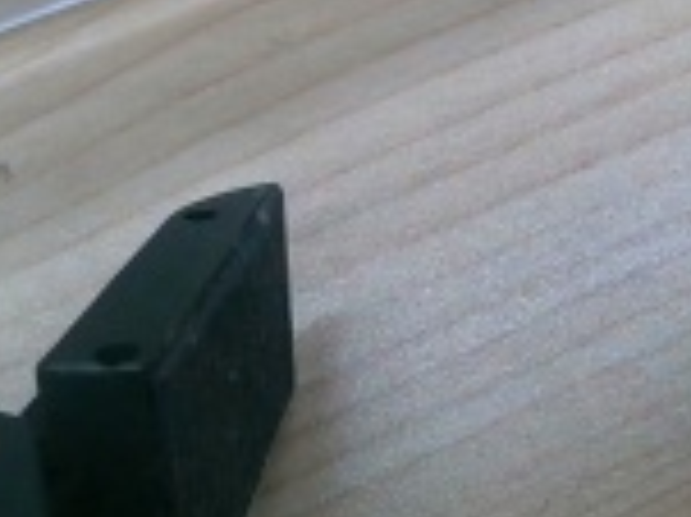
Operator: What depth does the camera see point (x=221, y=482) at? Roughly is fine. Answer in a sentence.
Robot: I'd estimate 8 centimetres.
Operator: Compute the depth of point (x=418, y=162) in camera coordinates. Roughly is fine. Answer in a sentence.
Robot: The depth is 12 centimetres.
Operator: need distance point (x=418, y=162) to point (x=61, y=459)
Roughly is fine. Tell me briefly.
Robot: 6 centimetres
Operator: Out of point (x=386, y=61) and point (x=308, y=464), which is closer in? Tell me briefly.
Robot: Looks like point (x=308, y=464).
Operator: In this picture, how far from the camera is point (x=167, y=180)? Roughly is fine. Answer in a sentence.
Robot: It's 12 centimetres away.
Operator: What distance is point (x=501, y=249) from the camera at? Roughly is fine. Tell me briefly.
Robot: Approximately 11 centimetres.
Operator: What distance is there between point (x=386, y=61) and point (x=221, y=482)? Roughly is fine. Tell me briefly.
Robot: Somewhere around 7 centimetres.
